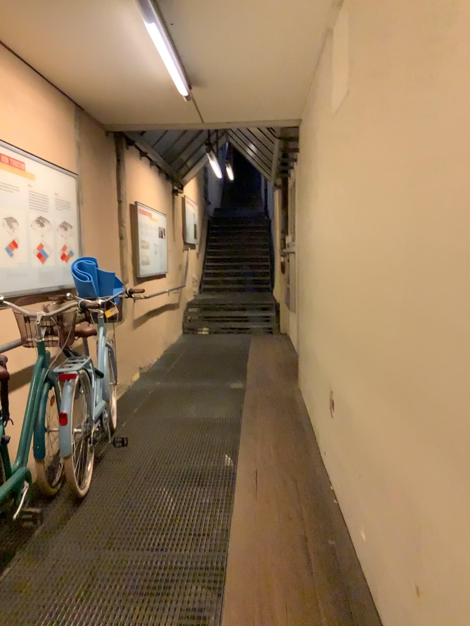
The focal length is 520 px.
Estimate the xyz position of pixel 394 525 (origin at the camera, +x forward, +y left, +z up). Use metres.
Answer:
(1.67, -0.51, -0.71)

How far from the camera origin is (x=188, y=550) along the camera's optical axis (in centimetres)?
236

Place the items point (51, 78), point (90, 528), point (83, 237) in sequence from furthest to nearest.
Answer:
point (83, 237) > point (51, 78) > point (90, 528)

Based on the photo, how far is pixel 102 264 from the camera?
4.70m

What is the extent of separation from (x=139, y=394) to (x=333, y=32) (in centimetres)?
336

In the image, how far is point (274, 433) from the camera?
3863 mm

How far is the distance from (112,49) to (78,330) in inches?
66.3

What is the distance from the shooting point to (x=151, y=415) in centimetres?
426

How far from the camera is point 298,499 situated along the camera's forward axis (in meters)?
2.88

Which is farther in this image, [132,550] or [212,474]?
[212,474]

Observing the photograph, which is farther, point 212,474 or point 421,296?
point 212,474

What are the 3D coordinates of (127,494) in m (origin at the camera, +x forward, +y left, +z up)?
(2.97, 0.61, -1.07)

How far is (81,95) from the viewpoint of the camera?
12.9 feet

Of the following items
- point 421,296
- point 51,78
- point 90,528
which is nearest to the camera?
point 421,296

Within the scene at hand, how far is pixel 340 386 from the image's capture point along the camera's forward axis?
2717 millimetres

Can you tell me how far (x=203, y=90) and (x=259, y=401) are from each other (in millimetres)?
2571

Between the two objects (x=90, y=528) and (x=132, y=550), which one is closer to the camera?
(x=132, y=550)

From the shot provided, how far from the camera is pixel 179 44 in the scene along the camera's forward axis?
10.1 feet

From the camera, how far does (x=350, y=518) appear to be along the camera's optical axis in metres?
2.36

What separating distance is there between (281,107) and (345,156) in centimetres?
202

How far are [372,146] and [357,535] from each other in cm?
162

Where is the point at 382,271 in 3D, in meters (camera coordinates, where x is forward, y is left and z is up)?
(1.85, -0.53, 0.12)

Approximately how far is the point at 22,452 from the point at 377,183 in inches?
90.9
